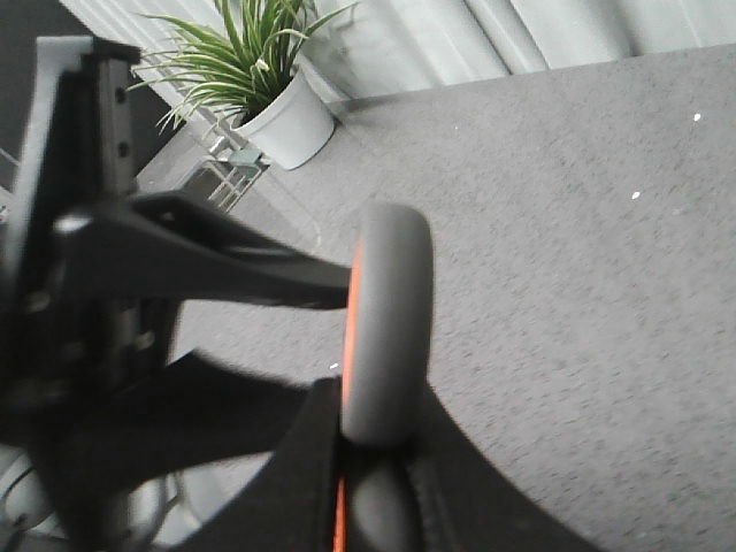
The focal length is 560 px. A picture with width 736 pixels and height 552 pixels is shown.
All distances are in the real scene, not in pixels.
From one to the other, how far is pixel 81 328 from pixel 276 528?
12.6 centimetres

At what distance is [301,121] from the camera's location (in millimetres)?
1047

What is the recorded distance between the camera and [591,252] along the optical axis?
477 mm

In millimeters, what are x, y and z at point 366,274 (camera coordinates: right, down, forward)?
(-1, 1, 79)

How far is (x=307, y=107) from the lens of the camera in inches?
41.42

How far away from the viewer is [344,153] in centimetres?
99.5

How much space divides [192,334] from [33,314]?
76.7cm

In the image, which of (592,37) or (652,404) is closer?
(652,404)

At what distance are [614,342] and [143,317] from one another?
0.336m

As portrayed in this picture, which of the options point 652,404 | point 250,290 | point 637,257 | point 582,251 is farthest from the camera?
point 582,251

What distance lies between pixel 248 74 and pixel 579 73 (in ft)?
1.985

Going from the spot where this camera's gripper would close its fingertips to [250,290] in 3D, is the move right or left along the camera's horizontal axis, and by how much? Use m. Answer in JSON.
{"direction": "left", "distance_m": 0.034}

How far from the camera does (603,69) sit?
645 mm

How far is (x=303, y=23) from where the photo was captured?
1.003m

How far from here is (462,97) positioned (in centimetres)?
83.5

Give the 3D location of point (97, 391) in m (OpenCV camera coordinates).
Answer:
(-0.080, 0.037, 0.164)

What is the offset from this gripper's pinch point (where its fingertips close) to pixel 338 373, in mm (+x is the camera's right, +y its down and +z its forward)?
(-36, 82, 468)

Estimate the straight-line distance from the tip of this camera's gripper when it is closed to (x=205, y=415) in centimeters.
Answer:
6.2

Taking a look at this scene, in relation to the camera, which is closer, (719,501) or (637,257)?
(719,501)

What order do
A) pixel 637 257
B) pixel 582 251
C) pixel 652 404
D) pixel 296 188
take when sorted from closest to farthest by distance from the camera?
pixel 652 404 < pixel 637 257 < pixel 582 251 < pixel 296 188

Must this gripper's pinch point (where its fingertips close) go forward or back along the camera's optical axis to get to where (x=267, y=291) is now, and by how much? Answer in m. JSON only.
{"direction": "forward", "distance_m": 0.037}

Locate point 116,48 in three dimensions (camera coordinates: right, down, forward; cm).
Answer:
(-7.6, -6.4, 16.9)

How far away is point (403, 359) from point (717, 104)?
0.538 meters

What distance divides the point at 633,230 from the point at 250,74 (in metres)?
0.783

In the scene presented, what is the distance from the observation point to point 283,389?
157mm

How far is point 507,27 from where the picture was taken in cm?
70.7

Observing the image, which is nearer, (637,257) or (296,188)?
(637,257)
